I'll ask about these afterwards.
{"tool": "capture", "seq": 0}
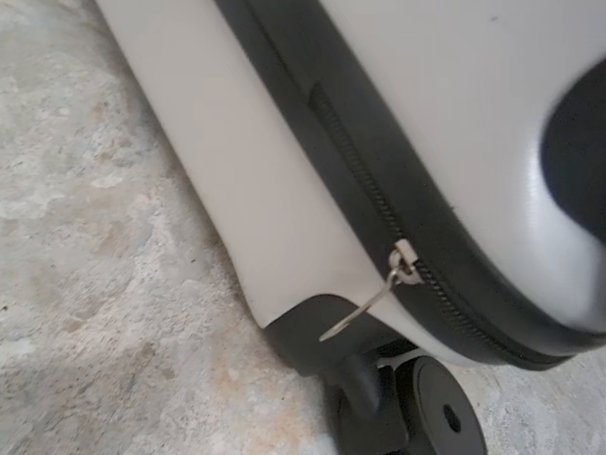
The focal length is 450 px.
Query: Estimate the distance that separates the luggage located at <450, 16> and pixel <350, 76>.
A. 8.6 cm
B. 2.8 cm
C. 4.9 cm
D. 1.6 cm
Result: B
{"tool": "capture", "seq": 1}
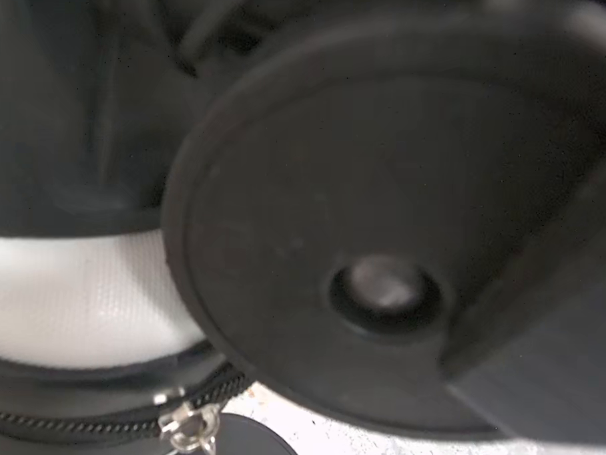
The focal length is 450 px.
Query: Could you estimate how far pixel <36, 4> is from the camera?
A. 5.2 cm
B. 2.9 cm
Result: A
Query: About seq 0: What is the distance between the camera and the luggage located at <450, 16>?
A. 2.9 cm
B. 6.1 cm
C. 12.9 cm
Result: C
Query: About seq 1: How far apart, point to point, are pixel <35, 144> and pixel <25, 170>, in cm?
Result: 0.4 cm
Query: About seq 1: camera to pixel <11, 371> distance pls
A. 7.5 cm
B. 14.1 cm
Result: A
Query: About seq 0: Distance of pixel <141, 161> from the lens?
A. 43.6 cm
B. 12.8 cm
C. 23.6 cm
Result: C
